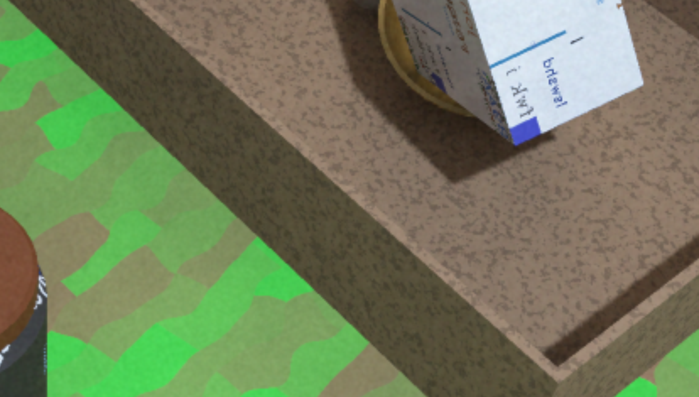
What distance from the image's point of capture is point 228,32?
2.653 feet

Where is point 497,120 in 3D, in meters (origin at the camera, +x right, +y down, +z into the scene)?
(0.068, -0.036, 0.697)

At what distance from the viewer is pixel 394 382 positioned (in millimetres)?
679

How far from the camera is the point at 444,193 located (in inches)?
29.77

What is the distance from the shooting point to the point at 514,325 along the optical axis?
70.8cm

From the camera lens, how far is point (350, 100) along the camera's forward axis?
2.588 feet

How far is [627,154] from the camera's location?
0.794 meters

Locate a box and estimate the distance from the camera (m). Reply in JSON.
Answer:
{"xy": [510, 12], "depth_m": 0.664}

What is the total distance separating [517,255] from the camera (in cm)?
73.6

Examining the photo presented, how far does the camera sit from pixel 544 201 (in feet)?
2.503
